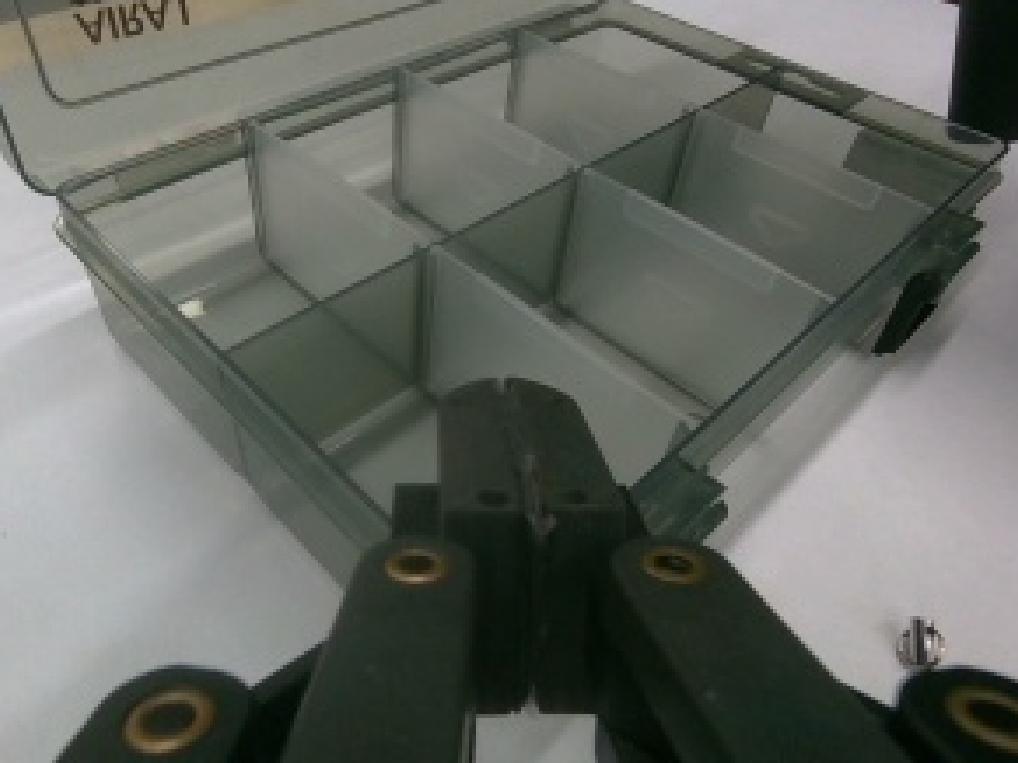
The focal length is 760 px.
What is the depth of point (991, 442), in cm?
18.0
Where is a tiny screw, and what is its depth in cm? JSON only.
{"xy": [918, 645], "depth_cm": 14.0}
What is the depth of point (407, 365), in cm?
17.1
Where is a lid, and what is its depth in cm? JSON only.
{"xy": [120, 64], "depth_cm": 15.3}
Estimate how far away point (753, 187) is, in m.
0.198
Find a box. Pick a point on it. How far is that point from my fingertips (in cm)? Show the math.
Where the fingertips would meet: at (492, 450), depth ≈ 11.4 cm
Box: at (414, 187), depth ≈ 22.3 cm
Ahead = object depth - fingertip depth = 22.3 - 11.4 = 10.9 cm
Right of the fingertips ≈ -1.3 cm
Down from the fingertips ≈ -7.0 cm
Straight-line distance = √(ahead² + right² + down²) = √(10.9² + (-1.3)² + (-7.0)²) = 13.0 cm
